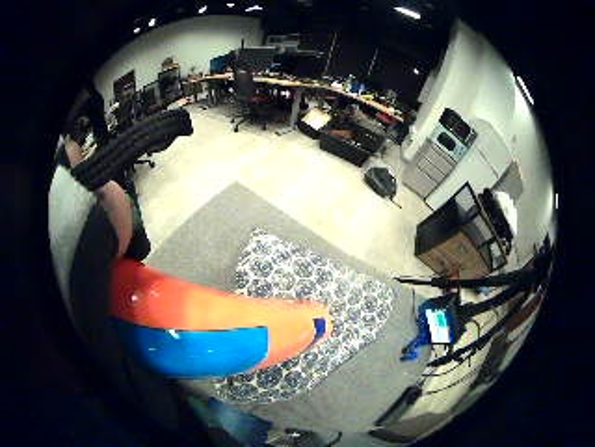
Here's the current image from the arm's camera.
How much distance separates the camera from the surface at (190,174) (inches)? 44.9 inches
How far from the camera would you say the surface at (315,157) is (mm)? 1558 millimeters
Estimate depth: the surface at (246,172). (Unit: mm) 1267 millimeters
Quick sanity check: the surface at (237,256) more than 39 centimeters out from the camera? no
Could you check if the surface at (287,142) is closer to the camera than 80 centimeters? no
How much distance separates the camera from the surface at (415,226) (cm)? 117.7 centimeters
